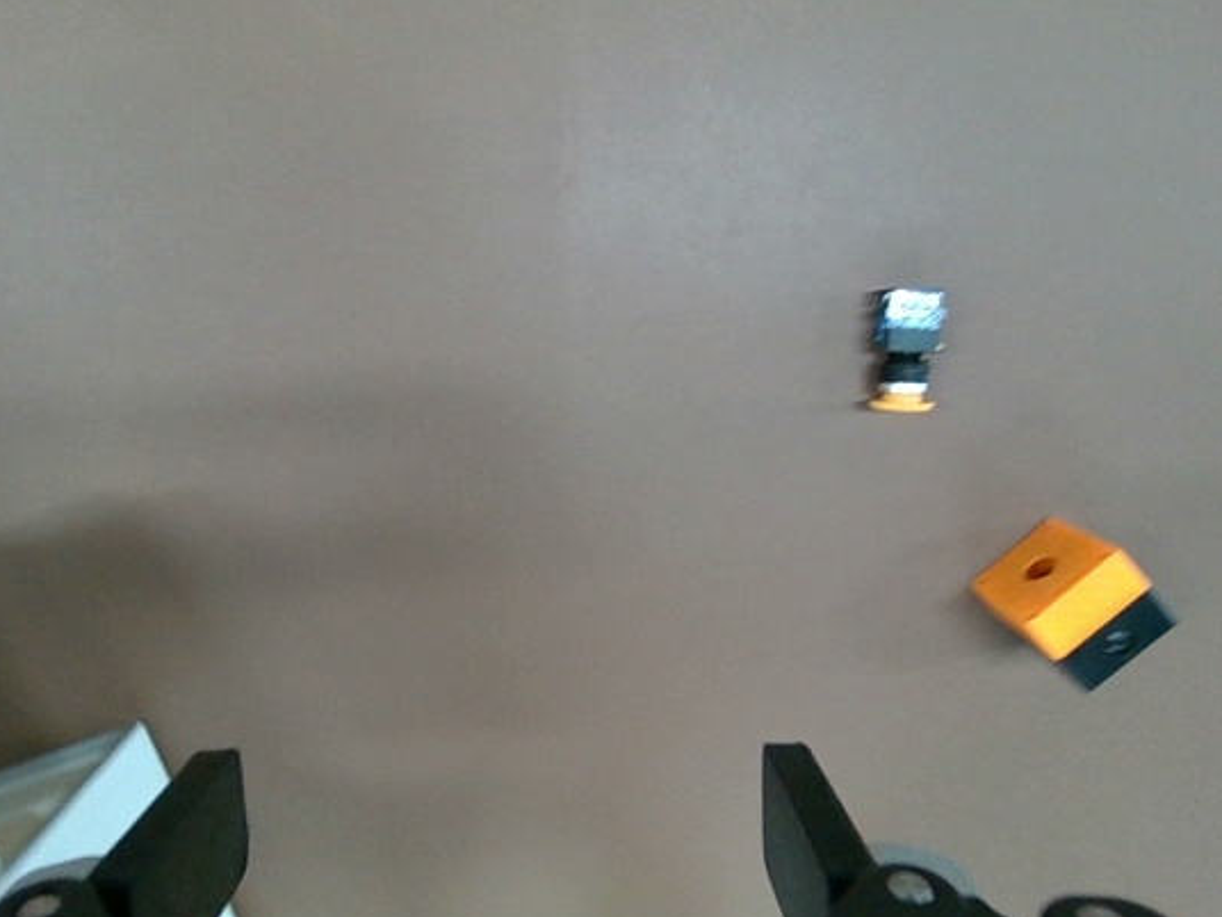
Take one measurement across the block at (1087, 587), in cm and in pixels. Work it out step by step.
True size ≈ 7.6 cm
Edges: (1033, 642), (1123, 552)
Size in pixels = √((1123 - 1033)² + (642 - 552)²) = 127 px
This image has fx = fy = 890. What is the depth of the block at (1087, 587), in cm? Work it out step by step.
Depth = focal length · true size / size in pixels = 890 · 7.6 / 127 = 53.3 cm
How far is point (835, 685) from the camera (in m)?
0.62
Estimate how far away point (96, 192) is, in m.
0.54
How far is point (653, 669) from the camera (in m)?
0.61
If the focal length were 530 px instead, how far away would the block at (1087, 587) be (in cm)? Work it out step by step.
Depth = focal length · true size / size in pixels = 530 · 7.6 / 127 = 31.7 cm
